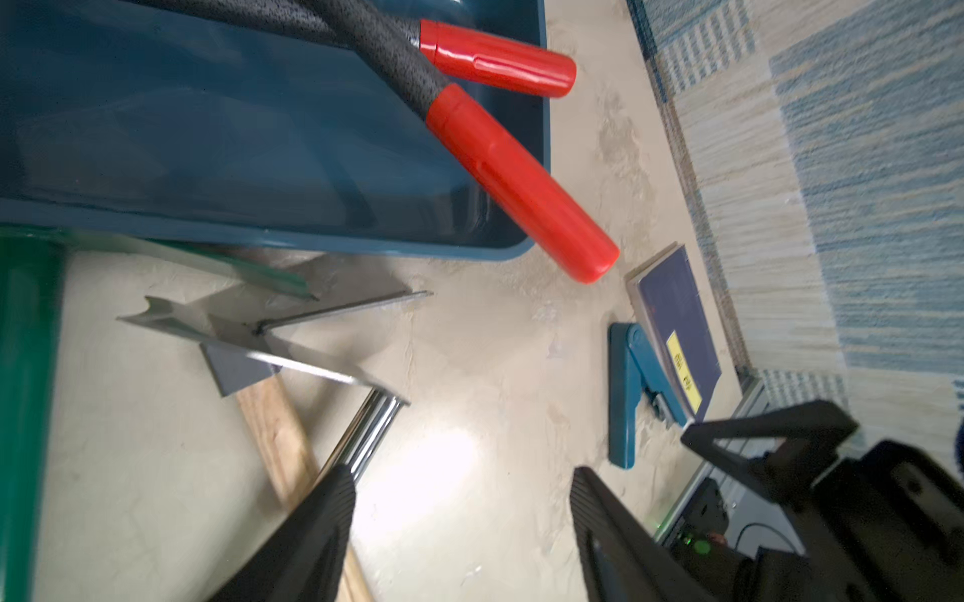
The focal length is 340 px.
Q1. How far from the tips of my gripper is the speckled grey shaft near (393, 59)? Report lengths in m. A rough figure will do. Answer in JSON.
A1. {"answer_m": 0.18}

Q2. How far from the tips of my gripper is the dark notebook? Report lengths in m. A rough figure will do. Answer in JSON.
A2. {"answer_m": 0.41}

